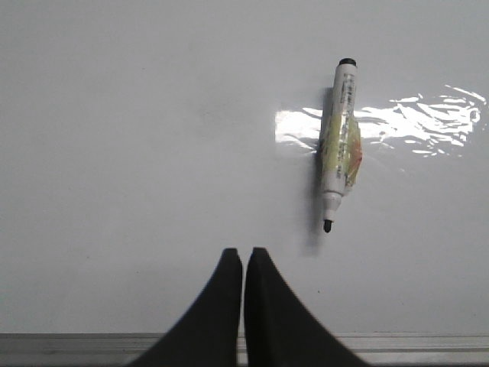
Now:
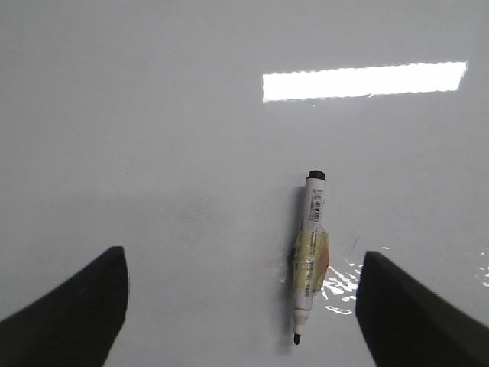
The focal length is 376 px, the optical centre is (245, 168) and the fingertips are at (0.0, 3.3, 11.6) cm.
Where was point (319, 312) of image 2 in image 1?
[351, 213]
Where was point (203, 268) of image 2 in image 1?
[221, 162]
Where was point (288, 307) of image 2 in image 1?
[316, 203]
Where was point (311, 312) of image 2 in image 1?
[343, 201]
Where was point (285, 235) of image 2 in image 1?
[312, 133]
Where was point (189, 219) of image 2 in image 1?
[207, 115]
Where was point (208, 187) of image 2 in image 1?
[229, 85]
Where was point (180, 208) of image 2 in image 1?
[198, 104]
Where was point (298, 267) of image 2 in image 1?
[328, 151]
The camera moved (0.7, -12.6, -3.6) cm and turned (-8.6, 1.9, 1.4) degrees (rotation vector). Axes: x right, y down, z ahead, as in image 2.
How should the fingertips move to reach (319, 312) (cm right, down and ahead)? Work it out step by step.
In image 1: (351, 213)
Lens distortion: small
Corrected for the turn = (351, 213) rotated by (8.6, -1.9, -1.4) degrees = (337, 154)
Parallax in y = 154 − 312 = -158 px
Pixels from centre = 154 − 168 = -14 px
Depth = (focal length × move down − pixels from centre × move ahead) / parallax = (376 × (-12.6) − (-14) × (-3.6)) / (-158) = (-4737.6 − 50.4) / (-158) = -4788 / (-158) = 30.3 cm
Right of the camera = (x − centre x) × depth / focal length = (319 − 245) × 30.3 / 376 = 6.0 cm
Down from the camera = (y − centre y) × depth / focal length = (312 − 168) × 30.3 / 376 = 11.6 cm
From the fingertips = (right, down, depth) − fingertips = (6.0, 11.6, 30.3) − (0.0, 3.3, 11.6) = (6.0, 8.3, 18.7) cm
Between the fingers? no
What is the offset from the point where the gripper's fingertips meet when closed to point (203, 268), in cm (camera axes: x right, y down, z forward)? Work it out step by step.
In image 1: (221, 162)
Lens distortion: small
Corrected for the turn = (221, 162) rotated by (8.6, -1.9, -1.4) degrees = (207, 106)
Parallax in y = 106 − 268 = -162 px
Pixels from centre = 106 − 168 = -62 px
Depth = (focal length × move down − pixels from centre × move ahead) / parallax = (376 × (-12.6) − (-62) × (-3.6)) / (-162) = (-4737.6 − 223.2) / (-162) = -4960.8 / (-162) = 30.6 cm
Right of the camera = (x − centre x) × depth / focal length = (203 − 245) × 30.6 / 376 = -3.4 cm
Down from the camera = (y − centre y) × depth / focal length = (268 − 168) × 30.6 / 376 = 8.1 cm
From the fingertips = (right, down, depth) − fingertips = (-3.4, 8.1, 30.6) − (0.0, 3.3, 11.6) = (-3.4, 4.8, 19.0) cm
Between the fingers? no
